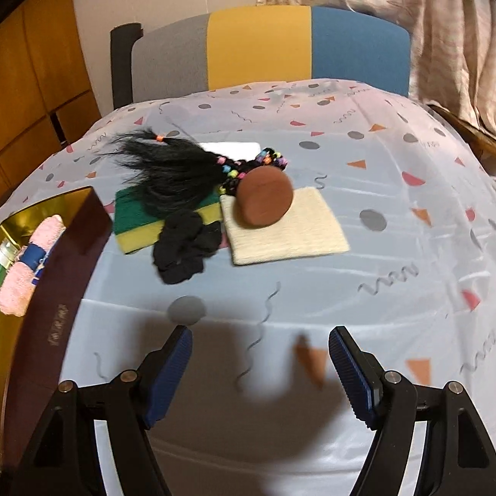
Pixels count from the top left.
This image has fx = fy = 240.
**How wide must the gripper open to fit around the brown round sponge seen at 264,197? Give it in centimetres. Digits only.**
4.8

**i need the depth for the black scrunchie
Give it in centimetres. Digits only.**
16.8

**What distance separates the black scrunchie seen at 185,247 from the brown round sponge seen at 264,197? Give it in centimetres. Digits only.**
7.1

